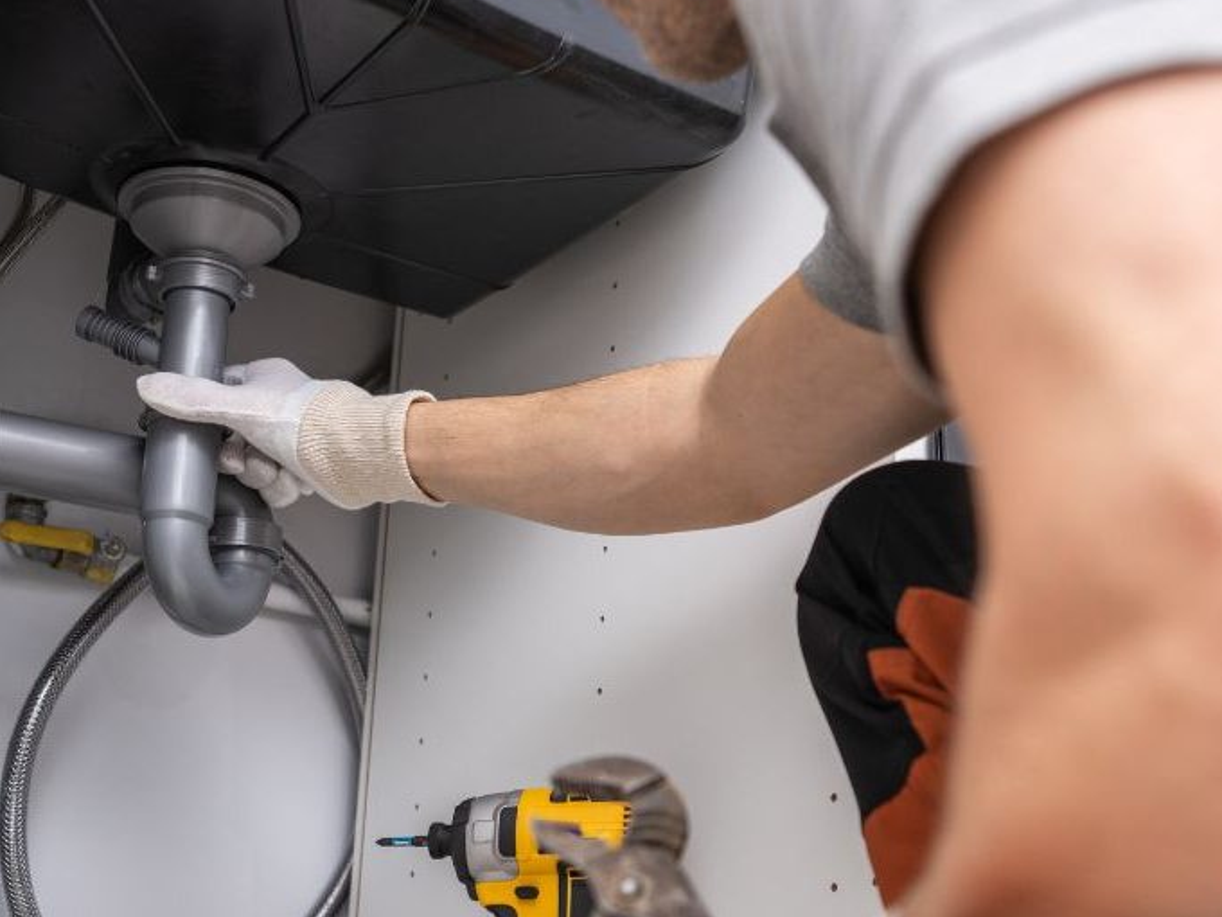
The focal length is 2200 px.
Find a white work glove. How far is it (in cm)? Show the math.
Location: (299, 430)
Opposite edges: (139, 383), (439, 500)
Apparent size = sqrt((439 - 139)^2 + (500 - 383)^2) = 322 px
Real size: about 19.6 cm
Distance from the camera = focal length * real size / apparent size = 2200 * 19.6 / 322 = 133.9 cm
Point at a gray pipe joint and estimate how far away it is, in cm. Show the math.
Location: (196, 342)
Opposite edges: (196, 630), (203, 168)
Apparent size = sqrt((203 - 196)^2 + (630 - 168)^2) = 462 px
Real size: about 29.1 cm
Distance from the camera = focal length * real size / apparent size = 2200 * 29.1 / 462 = 138.6 cm
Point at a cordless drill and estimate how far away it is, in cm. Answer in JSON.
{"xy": [529, 883], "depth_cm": 137.7}
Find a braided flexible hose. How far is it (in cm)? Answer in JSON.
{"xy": [20, 806], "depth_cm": 141.5}
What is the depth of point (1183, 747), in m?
0.667
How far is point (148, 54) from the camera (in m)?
1.262
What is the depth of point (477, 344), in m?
1.635
